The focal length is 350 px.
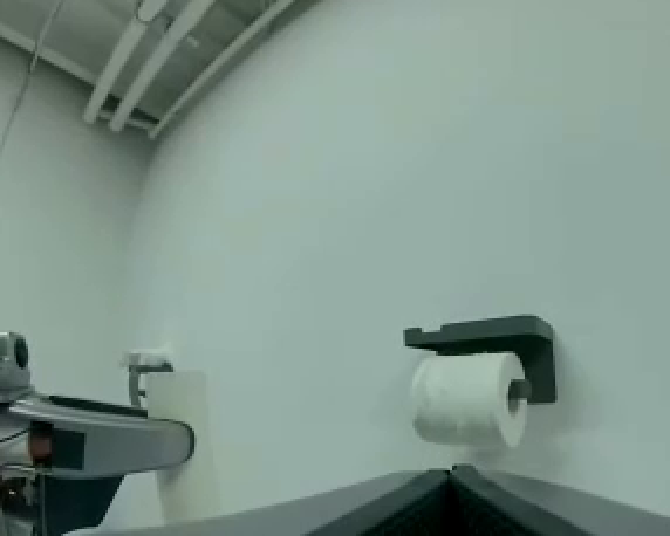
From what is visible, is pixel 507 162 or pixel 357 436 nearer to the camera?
pixel 507 162

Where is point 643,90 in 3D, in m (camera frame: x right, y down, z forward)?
(0.426, -0.279, 0.359)

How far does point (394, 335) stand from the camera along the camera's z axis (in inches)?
21.76

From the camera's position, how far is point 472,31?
0.639 metres

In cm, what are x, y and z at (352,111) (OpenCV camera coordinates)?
(2.9, -37.4, 82.7)

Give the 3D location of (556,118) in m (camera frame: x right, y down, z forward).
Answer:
(0.325, -0.242, 0.450)

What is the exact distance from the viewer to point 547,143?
45.2 cm

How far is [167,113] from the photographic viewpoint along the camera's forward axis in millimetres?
2044

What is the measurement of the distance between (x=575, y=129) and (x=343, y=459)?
0.649m

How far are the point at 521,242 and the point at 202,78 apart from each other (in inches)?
73.35

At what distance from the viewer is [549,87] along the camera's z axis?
474 mm

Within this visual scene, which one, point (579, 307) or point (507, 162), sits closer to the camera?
point (579, 307)

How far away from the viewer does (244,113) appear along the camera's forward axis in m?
1.325

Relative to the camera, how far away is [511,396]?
325mm

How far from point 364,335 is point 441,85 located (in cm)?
50.9

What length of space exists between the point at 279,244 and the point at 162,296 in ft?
2.430

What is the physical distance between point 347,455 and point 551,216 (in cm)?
49.6

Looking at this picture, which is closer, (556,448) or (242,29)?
(556,448)

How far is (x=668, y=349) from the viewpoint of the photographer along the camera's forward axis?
0.269 metres

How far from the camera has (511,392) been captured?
32.5 centimetres

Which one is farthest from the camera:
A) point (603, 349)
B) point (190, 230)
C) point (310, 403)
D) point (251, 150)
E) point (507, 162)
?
point (190, 230)

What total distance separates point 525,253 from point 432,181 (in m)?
0.224

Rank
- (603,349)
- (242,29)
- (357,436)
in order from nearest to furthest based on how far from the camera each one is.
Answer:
(603,349) < (357,436) < (242,29)
